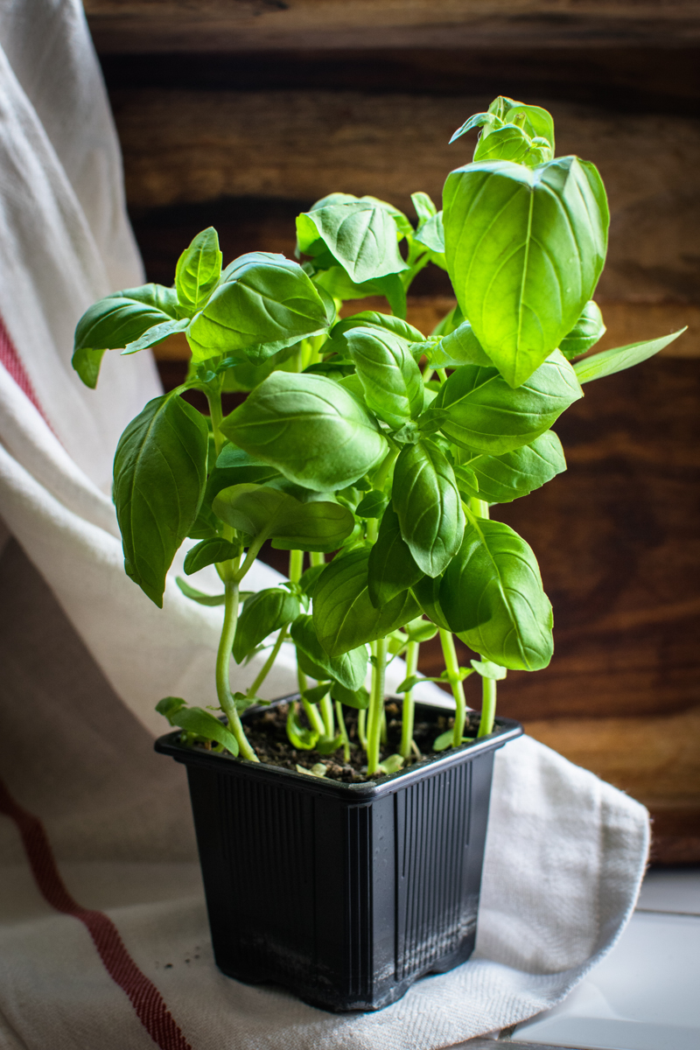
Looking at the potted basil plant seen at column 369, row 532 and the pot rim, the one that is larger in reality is the potted basil plant.
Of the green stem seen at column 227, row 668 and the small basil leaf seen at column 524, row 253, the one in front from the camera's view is the small basil leaf.
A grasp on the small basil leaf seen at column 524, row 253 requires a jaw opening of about 63mm.
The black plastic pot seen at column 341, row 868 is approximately 104mm in width.
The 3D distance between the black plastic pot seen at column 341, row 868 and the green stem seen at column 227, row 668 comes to 81mm.
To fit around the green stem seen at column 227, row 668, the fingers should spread 5mm.
